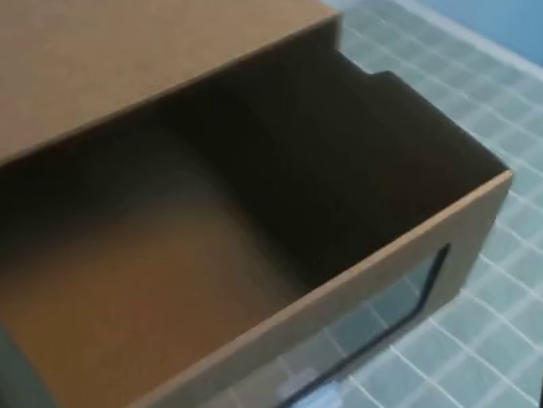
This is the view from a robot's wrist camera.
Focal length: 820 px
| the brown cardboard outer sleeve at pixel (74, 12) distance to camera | 49.9 cm |
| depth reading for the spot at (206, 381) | 35.3 cm |
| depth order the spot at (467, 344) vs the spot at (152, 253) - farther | the spot at (467, 344) |
